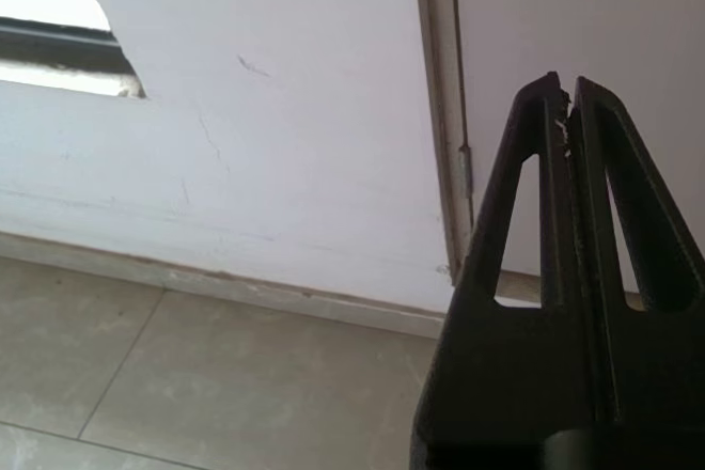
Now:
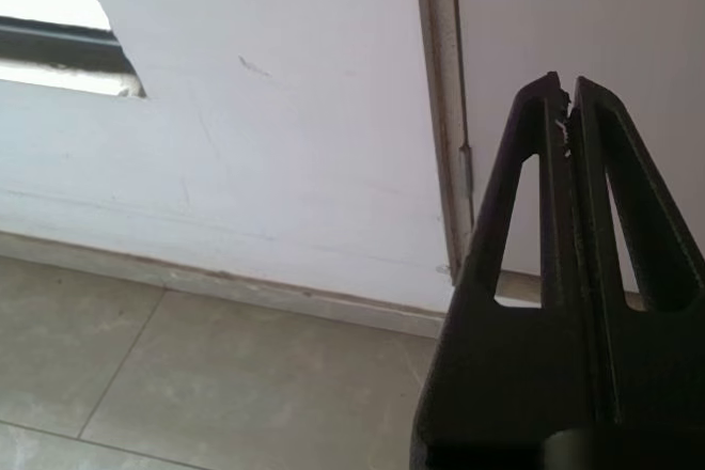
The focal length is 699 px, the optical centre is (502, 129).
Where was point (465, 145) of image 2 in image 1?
[464, 145]
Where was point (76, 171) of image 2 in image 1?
[75, 171]
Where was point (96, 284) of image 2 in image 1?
[96, 285]
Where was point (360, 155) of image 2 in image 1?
[359, 155]
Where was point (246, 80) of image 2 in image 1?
[245, 80]
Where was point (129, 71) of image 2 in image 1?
[129, 71]
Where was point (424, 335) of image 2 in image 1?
[424, 336]
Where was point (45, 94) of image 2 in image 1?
[44, 95]
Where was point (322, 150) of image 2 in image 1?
[321, 150]
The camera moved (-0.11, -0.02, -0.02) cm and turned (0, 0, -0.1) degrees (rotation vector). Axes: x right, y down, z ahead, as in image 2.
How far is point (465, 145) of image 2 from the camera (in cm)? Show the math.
Same point in image 1: (464, 145)
Lens distortion: small
Corrected for the turn = (464, 145) rotated by (0, 0, 0.1) degrees = (464, 145)
Parallax in x = 464 - 465 = -1 px, too small to triangulate
Estimated depth ≈ 92.2 cm
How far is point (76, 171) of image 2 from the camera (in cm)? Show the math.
Same point in image 1: (75, 171)
Lens distortion: small
Corrected for the turn = (75, 171) rotated by (0, 0, 0.1) degrees = (75, 170)
Parallax in x = 75 - 76 = -1 px, too small to triangulate
Estimated depth ≈ 108.3 cm
